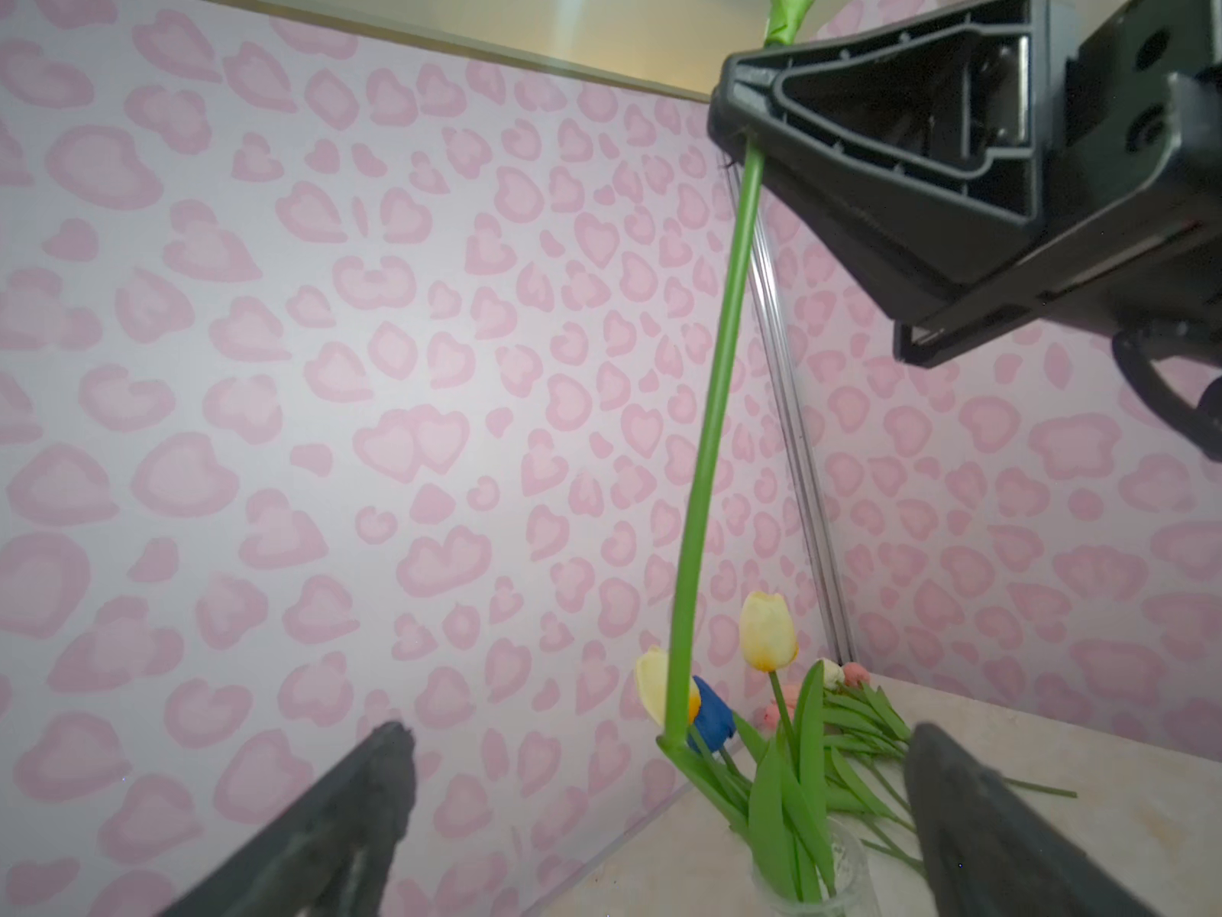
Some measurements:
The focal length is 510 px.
Q: Is the yellow tulip at pixel (766, 625) less wide than 0.86 inches?
A: No
Q: If the blue tulip at pixel (715, 717) were slid to the vase, which way would it move in the image, down or up?
A: Down
Q: Using the vase as the origin, is the yellow tulip at pixel (766, 625) up or down along the image's vertical axis?
A: Up
